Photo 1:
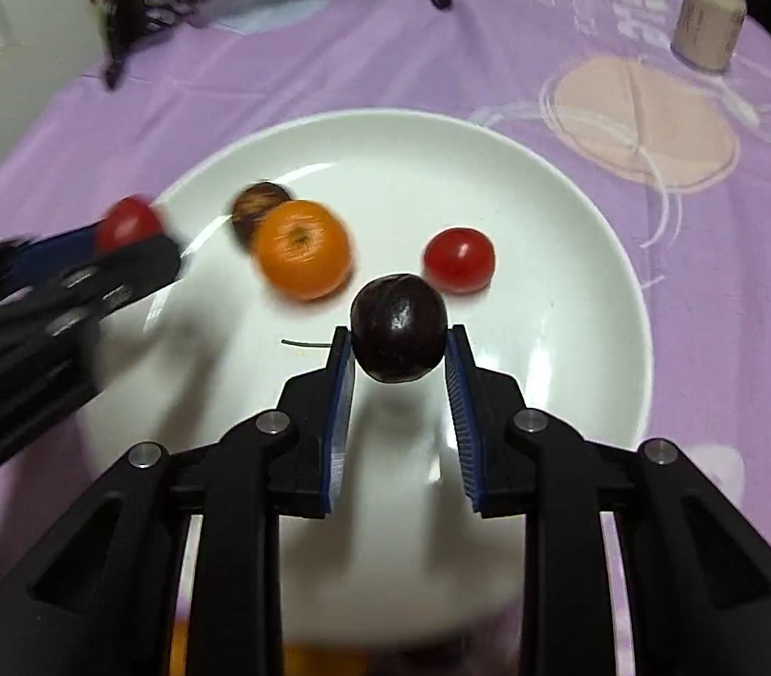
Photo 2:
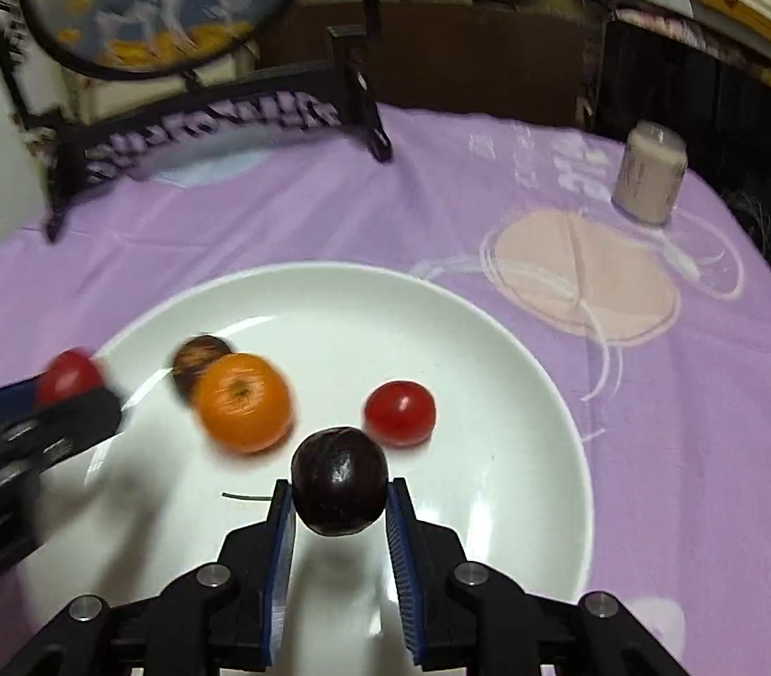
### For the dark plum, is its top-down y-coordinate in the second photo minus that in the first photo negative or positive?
positive

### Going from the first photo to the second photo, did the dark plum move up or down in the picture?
down

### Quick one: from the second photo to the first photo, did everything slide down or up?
up

